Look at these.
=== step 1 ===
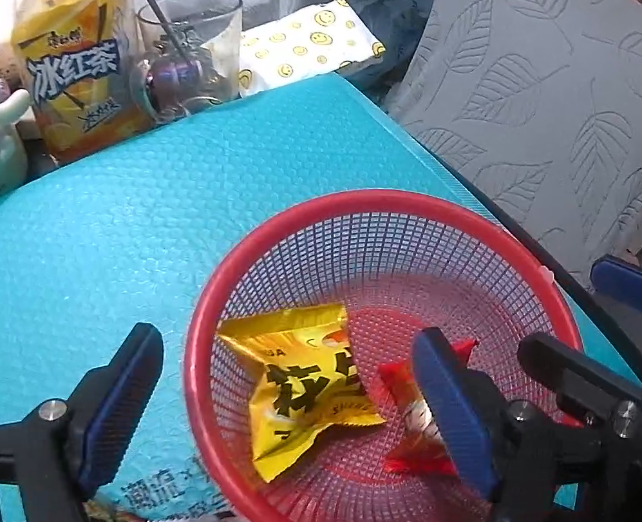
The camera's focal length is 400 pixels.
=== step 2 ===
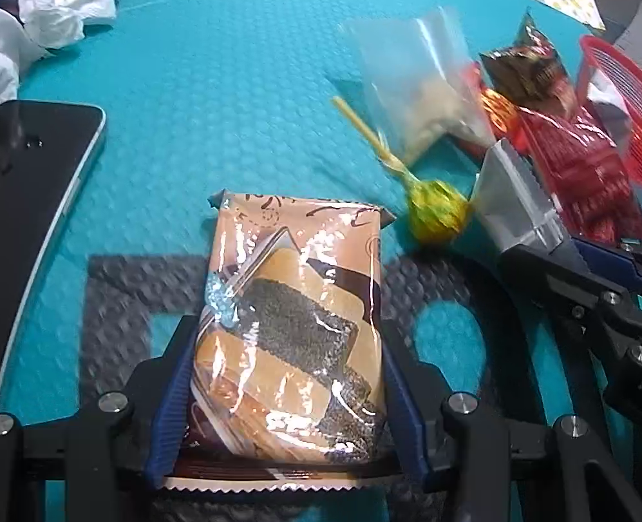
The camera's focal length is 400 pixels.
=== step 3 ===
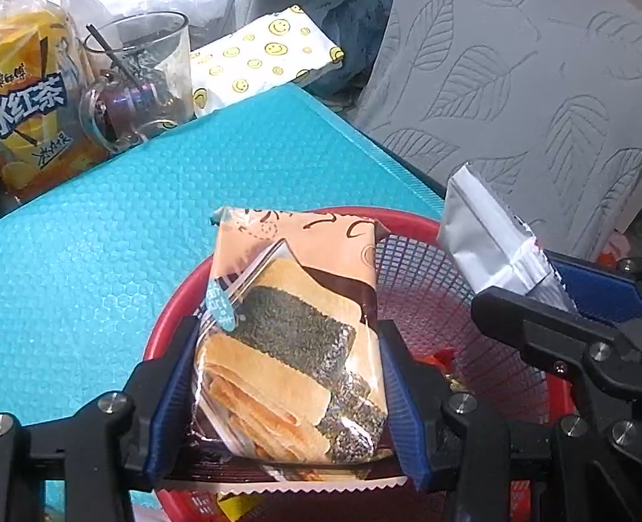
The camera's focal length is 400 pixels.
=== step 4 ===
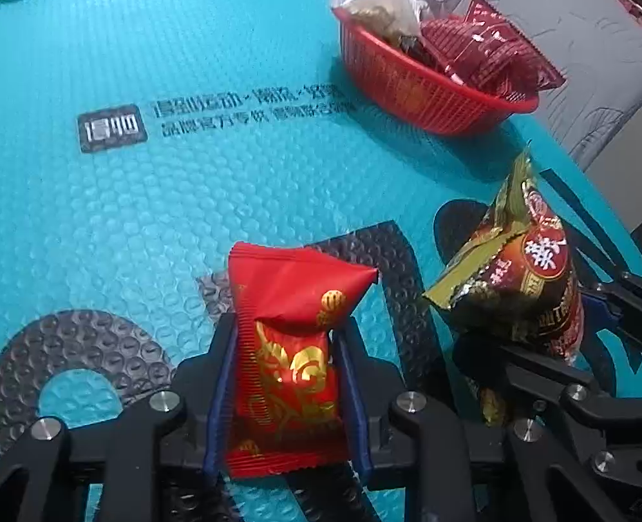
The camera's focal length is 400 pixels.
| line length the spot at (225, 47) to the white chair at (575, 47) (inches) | 23 |
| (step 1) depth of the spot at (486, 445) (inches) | 3 |
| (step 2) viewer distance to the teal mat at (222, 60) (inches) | 8 |
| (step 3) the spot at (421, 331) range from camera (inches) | 9 |
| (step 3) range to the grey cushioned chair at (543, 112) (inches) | 16 |
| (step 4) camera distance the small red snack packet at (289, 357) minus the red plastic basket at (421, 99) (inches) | -5 |
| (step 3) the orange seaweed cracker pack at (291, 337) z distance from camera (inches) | 4 |
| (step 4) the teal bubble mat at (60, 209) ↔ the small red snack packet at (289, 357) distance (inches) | 5 |
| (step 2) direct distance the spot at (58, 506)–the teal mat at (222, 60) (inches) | 9 |
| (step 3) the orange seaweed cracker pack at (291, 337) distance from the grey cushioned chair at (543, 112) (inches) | 18 |
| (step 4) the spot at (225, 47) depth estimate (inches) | 10 |
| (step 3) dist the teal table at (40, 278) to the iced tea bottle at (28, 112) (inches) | 5 |
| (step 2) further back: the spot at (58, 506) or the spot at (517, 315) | spot at (517, 315) |
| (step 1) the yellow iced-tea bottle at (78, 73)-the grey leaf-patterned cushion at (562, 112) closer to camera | yellow iced-tea bottle |
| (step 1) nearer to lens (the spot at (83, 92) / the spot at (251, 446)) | spot at (251, 446) |
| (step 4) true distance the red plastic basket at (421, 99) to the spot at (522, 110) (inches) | 3 |
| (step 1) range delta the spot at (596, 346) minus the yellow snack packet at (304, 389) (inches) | 3 |
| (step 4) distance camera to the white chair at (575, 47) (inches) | 20 |
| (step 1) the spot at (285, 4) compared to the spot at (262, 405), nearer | spot at (262, 405) |
